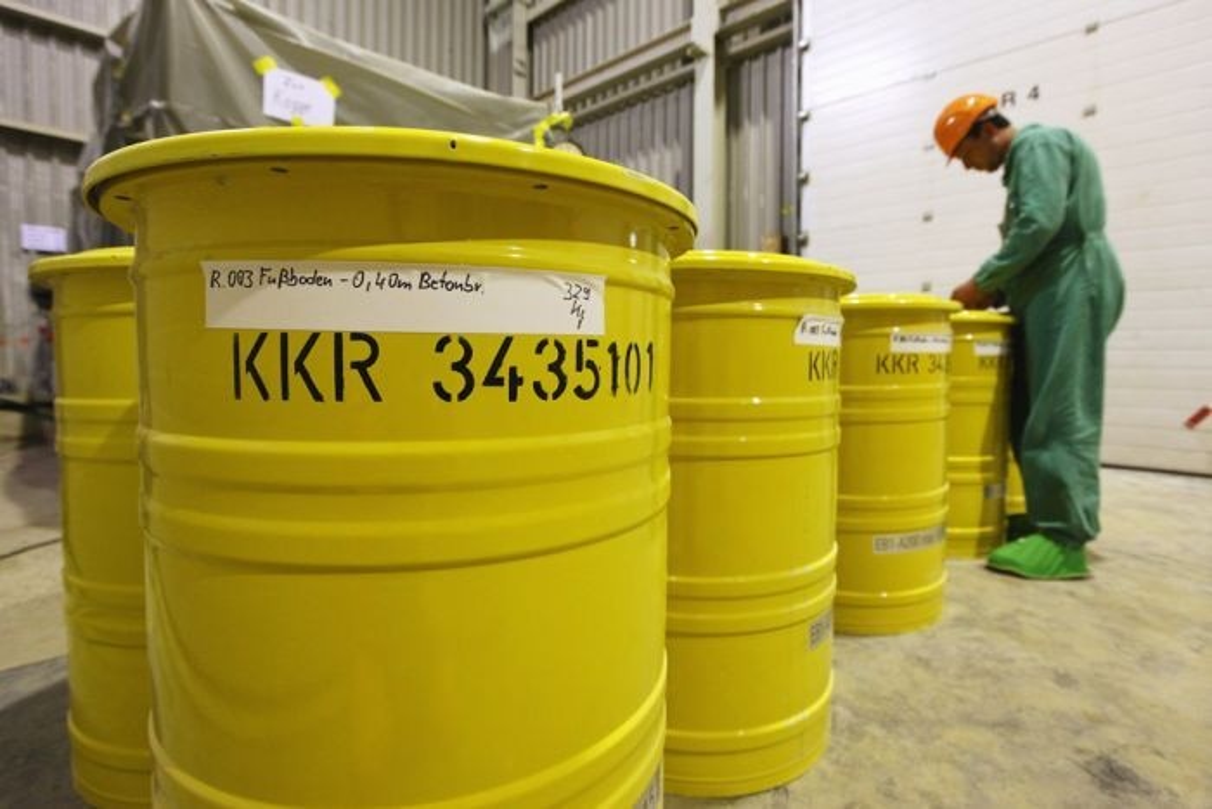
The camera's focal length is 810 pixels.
Not the length, the width: how wide is the green rubber boot located at <1039, 558>?
1: 7 cm
2: 13 cm
Answer: 2: 13 cm
Not the length, the width: how wide is the worker located at <1046, 323>?
1: 51 cm
2: 101 cm
Answer: 1: 51 cm
Next: overall length of the worker located at <1046, 323>.
1: 586 cm
2: 74 cm
3: 294 cm
4: 148 cm
Answer: 4: 148 cm
Need to know how long the white label on barrel located at <400, 298> is before moving on.
1: 157 cm
2: 23 cm
3: 43 cm
4: 82 cm
Answer: 3: 43 cm
Which one is closer up, the yellow barrel located at <754, 517> or the white label on barrel located at <400, 298>?
1: the white label on barrel
2: the yellow barrel
Answer: 1: the white label on barrel
The yellow drum lid located at <380, 148>: how long?
1: 64 cm
2: 97 cm
Answer: 1: 64 cm
